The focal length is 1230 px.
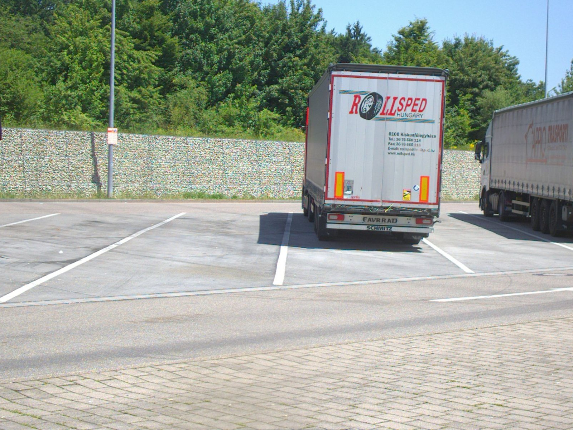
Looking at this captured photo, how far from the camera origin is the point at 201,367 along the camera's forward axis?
355 inches

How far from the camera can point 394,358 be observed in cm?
1008

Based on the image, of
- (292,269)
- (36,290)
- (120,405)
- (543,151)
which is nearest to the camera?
(120,405)

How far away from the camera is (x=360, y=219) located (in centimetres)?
2689

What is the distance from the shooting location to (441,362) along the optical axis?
980 cm

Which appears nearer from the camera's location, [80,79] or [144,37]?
[80,79]

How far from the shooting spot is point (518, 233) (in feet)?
115

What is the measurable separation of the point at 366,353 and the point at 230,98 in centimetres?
4820

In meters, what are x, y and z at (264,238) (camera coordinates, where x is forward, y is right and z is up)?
(29.31, -0.52, -0.54)

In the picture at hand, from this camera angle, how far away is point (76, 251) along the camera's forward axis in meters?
23.4

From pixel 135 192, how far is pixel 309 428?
42384mm

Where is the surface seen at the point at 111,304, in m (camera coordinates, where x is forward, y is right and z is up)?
(15.66, -2.23, -1.13)

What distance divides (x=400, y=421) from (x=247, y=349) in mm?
3816

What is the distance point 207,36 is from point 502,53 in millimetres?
23496

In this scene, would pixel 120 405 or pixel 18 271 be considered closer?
pixel 120 405

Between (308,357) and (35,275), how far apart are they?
1007cm

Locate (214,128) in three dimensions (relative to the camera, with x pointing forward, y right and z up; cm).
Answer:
(5584, -326, 391)

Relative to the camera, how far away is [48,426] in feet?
22.9

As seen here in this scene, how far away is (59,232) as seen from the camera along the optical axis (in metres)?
27.9

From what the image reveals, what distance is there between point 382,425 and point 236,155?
46417 mm

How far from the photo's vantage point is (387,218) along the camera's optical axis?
88.6ft

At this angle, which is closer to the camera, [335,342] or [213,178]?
[335,342]

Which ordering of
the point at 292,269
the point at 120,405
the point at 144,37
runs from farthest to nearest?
the point at 144,37 → the point at 292,269 → the point at 120,405
